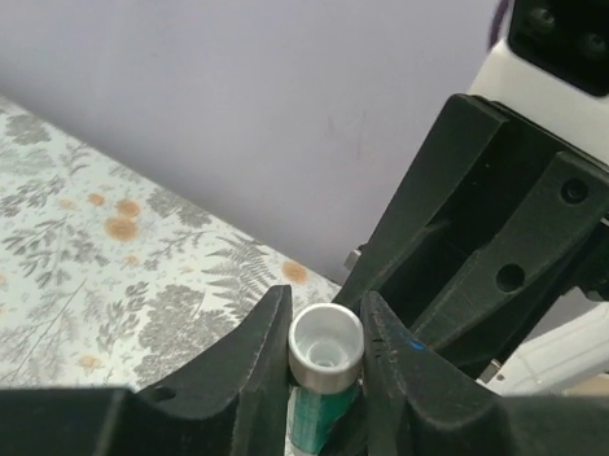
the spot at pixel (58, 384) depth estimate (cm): 46.6
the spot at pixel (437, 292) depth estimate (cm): 17.1
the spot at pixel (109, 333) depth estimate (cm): 52.8
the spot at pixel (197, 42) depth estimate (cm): 64.9
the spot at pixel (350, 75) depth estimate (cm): 62.5
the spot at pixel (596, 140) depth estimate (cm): 16.6
